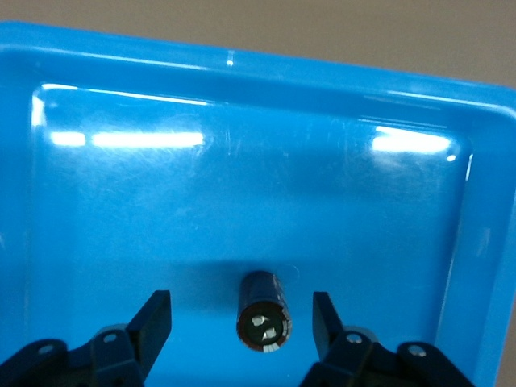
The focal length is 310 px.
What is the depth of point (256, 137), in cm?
19.9
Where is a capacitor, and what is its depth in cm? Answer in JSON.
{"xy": [264, 322], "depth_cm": 16.1}
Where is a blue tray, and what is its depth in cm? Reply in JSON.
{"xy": [181, 168], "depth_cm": 19.9}
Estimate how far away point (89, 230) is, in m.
0.201
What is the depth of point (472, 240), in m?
0.206
